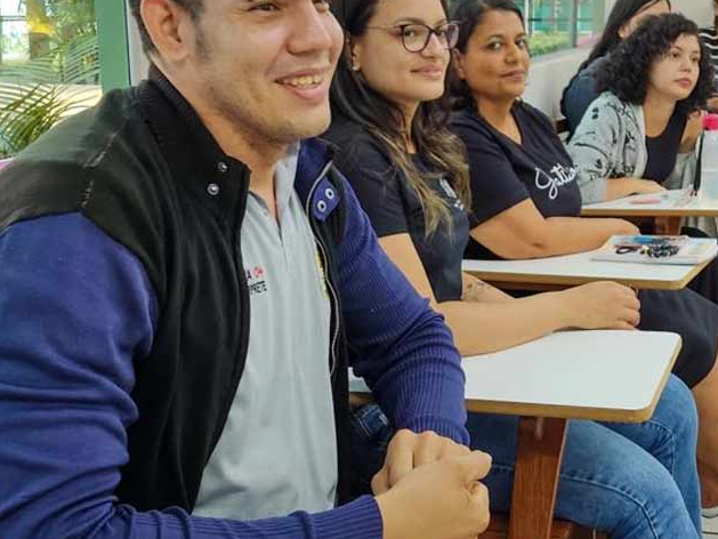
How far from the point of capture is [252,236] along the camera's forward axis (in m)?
1.12

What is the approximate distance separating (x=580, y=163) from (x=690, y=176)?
44 centimetres

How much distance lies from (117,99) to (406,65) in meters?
0.91

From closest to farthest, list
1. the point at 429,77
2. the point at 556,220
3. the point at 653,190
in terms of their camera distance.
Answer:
the point at 429,77 → the point at 556,220 → the point at 653,190

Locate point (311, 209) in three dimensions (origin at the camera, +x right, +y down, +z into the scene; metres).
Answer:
(-0.06, -0.07, 1.25)

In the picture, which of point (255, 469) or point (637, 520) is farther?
point (637, 520)

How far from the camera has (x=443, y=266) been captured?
1892 millimetres

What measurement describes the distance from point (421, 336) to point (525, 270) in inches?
32.8

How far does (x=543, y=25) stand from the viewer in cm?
529

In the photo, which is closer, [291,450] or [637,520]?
[291,450]

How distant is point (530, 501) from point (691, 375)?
852mm

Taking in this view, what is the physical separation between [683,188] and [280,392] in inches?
96.4

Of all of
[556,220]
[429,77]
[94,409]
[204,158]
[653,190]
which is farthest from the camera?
[653,190]

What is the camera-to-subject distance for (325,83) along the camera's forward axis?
1162mm

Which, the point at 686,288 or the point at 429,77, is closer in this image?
the point at 429,77

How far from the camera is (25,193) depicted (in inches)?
36.2

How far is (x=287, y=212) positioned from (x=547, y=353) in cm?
61

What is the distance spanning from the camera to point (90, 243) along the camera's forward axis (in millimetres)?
904

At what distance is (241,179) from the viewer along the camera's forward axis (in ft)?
3.51

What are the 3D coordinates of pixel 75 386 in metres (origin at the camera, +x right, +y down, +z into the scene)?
(-0.23, 0.09, 0.86)

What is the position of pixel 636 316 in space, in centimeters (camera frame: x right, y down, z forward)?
(45, 8, 176)

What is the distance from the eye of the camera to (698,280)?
110 inches

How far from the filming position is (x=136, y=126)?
1.04 meters
